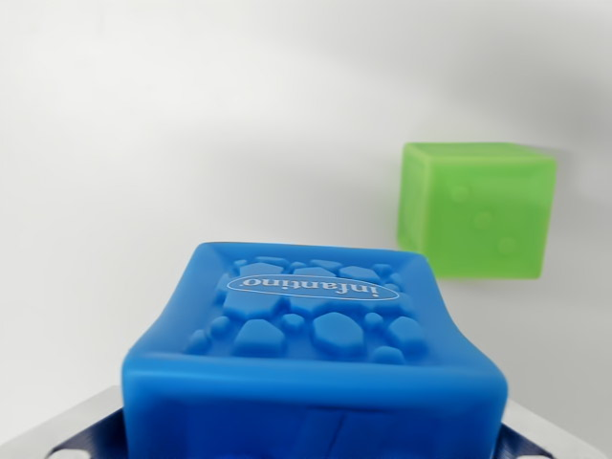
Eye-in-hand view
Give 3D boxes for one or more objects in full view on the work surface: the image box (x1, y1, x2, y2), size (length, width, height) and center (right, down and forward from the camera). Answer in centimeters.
1. green cube: [398, 142, 556, 278]; [5.5, 5.4, 5.4]; [7.4, -1.3, 22.9] cm

